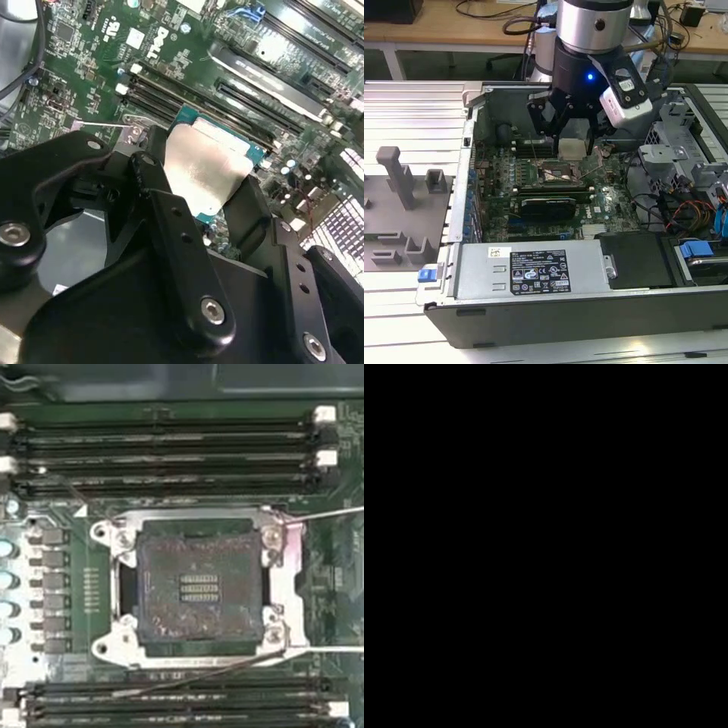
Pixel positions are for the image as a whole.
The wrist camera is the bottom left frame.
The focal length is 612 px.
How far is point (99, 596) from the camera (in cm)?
29.3
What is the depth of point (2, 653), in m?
0.293
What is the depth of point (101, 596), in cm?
29.3
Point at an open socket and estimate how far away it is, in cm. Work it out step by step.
Location: (196, 591)
Endpoints: (111, 591), (295, 585)
Apparent size = √((295 - 111)² + (591 - 585)²) = 184 px
Real size ≈ 8.7 cm
Depth = focal length × real size / apparent size = 612 × 8.7 / 184 = 28.9 cm
